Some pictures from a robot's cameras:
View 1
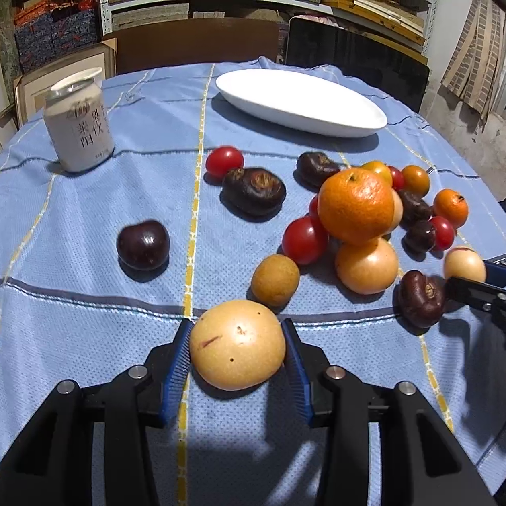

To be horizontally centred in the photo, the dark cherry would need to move right.
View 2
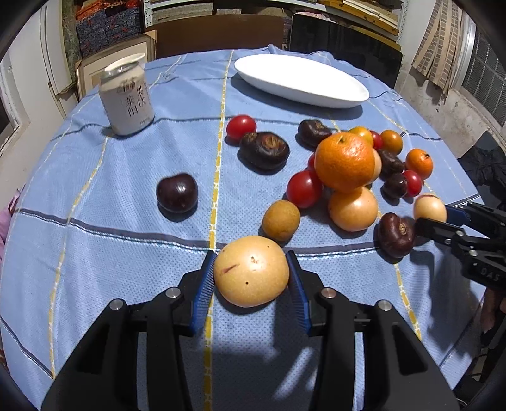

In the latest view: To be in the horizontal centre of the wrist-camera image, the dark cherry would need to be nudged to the right.
